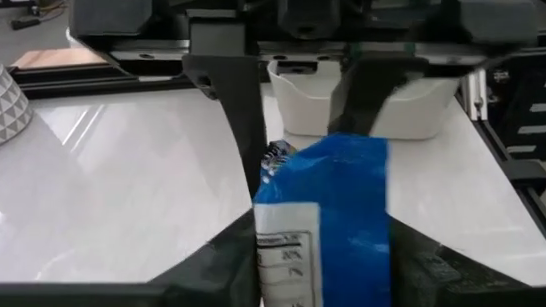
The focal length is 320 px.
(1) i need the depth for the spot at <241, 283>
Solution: 6.8 cm.
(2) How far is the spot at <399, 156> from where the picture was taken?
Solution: 34.1 cm.
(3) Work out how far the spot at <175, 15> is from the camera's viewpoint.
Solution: 12.9 cm.
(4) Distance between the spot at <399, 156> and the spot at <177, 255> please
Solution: 24.3 cm.
